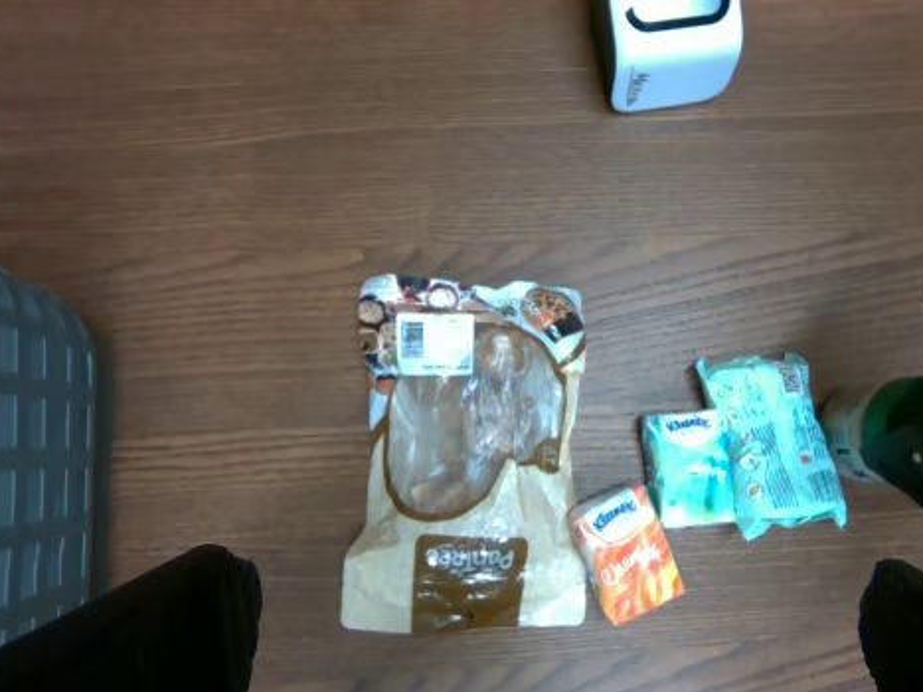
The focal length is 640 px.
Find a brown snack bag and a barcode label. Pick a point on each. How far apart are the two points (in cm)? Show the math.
Brown snack bag: pixel (461, 560), depth: about 39.7 cm
Barcode label: pixel (433, 335), depth: about 41.0 cm
Offset across the image: about 14.1 cm
Depth offset = 41.0 - 39.7 = 1.3 cm
Total distance = sqrt(offset across the image^2 + depth offset^2) = sqrt(14.1^2 + 1.3^2) = 14.2 cm
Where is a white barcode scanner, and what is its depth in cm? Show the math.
Position in the image: (667, 40)
Opposite edges: (599, 56), (738, 56)
Apparent span = 738 - 599 = 139 px
Real span: about 9.4 cm
Depth = focal length * real span / apparent span = 640 * 9.4 / 139 = 43.3 cm
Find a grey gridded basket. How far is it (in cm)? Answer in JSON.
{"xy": [12, 467], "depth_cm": 30.4}
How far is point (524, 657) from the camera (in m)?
0.419
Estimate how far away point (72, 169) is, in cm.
44.1
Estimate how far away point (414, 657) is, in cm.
41.4
